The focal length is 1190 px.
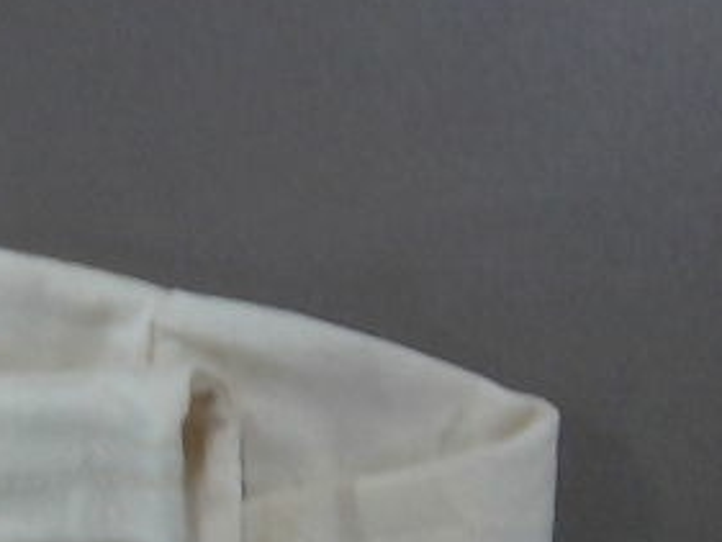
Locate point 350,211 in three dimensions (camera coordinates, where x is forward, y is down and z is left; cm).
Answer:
(22.3, -1.1, 0.2)

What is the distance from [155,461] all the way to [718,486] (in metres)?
0.101

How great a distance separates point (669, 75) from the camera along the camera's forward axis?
0.217 m

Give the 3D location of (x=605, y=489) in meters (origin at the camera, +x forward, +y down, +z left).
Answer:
(0.208, 0.038, -0.043)

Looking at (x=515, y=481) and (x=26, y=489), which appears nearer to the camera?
(x=515, y=481)

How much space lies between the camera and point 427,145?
222 mm

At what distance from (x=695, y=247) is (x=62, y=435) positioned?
12.2 cm

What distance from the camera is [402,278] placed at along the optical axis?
0.720ft

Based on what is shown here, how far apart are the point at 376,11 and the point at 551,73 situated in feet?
0.113

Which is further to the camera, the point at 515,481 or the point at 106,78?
the point at 106,78

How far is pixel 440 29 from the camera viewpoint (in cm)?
22.5

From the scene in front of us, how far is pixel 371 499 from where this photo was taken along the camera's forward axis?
0.204 meters

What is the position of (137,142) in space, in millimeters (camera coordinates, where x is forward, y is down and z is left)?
(234, -25, 44)

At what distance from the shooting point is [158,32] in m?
0.236

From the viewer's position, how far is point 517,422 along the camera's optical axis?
0.684 ft

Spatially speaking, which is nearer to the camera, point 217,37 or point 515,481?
point 515,481

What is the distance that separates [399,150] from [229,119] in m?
0.034

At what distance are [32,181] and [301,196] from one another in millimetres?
56

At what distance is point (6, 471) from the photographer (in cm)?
22.7

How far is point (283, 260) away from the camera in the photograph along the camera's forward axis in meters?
0.224

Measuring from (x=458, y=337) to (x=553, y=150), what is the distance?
0.123 feet
